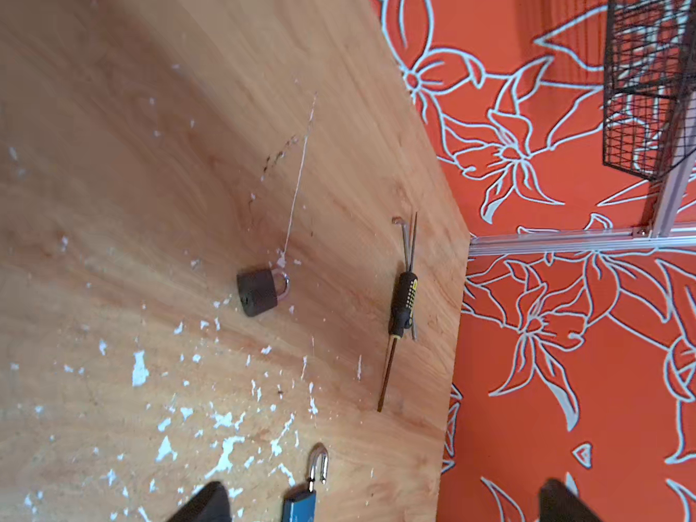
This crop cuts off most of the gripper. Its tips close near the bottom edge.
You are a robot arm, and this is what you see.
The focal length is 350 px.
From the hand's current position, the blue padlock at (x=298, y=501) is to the left.
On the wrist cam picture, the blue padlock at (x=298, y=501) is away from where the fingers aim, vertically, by 0.22 meters down.
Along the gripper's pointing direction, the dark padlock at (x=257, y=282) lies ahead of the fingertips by 0.20 meters.
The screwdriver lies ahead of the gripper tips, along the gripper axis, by 0.39 meters.
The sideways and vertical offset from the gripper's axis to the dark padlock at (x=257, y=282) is 0.10 meters left and 0.03 meters down.
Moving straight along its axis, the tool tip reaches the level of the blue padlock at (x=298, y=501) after 0.15 meters.
